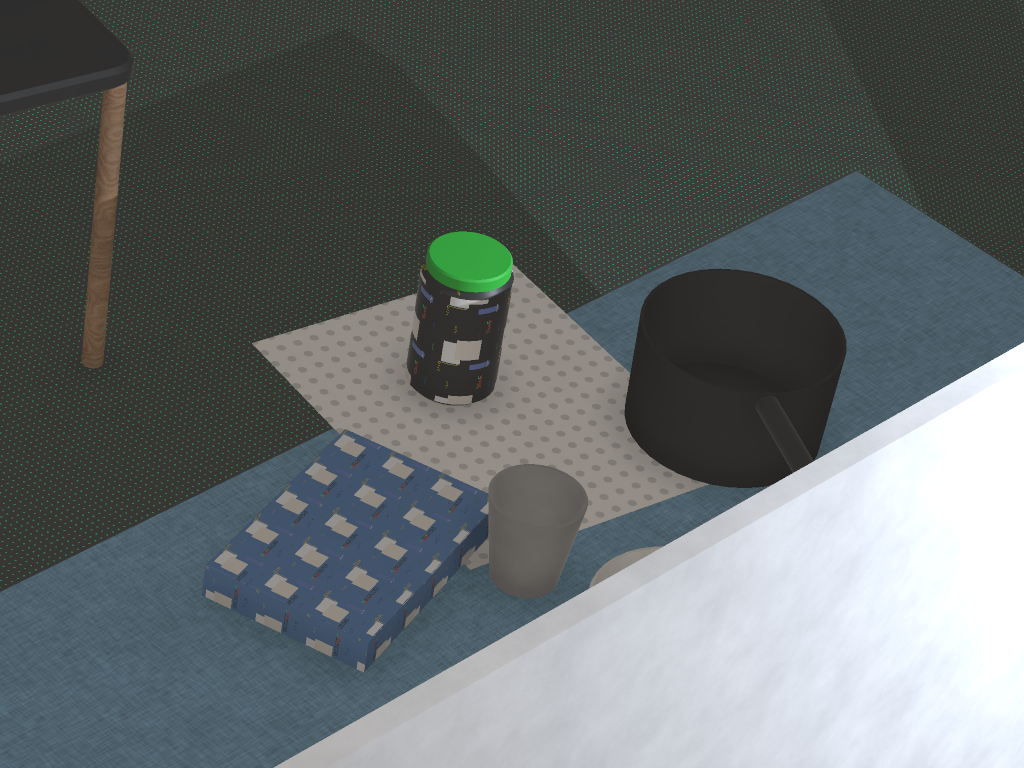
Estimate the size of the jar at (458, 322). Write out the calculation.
Actual size ~ 16.7 cm
Edge pixels: (445, 404), (474, 233)
Apparent size = sqrt((474 - 445)**2 + (404 - 233)**2) = 173 px
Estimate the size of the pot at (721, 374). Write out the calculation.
Actual size ~ 19.3 cm
Edge pixels: (634, 350), (830, 405)
Apparent size = sqrt((830 - 634)**2 + (405 - 350)**2) = 204 px
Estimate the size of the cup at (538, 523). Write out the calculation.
Actual size ~ 11.8 cm
Edge pixels: (538, 465), (538, 596)
Apparent size = 596 - 465 = 131 px
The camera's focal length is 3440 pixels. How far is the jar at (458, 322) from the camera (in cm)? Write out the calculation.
Depth = focal length * actual size / apparent size = 3440 * 16.7 / 173 = 332.1 cm
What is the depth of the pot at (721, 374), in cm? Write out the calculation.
Depth = focal length * actual size / apparent size = 3440 * 19.3 / 204 = 325.5 cm
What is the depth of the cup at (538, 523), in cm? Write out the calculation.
Depth = focal length * actual size / apparent size = 3440 * 11.8 / 131 = 309.9 cm
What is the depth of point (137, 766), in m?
2.870
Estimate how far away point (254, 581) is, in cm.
301.9
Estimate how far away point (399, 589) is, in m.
3.037
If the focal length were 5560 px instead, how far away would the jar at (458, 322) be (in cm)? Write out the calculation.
Depth = focal length * actual size / apparent size = 5560 * 16.7 / 173 = 536.7 cm
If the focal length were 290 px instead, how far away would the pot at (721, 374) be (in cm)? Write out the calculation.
Depth = focal length * actual size / apparent size = 290 * 19.3 / 204 = 27.4 cm
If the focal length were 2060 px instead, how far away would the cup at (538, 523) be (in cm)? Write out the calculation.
Depth = focal length * actual size / apparent size = 2060 * 11.8 / 131 = 185.6 cm
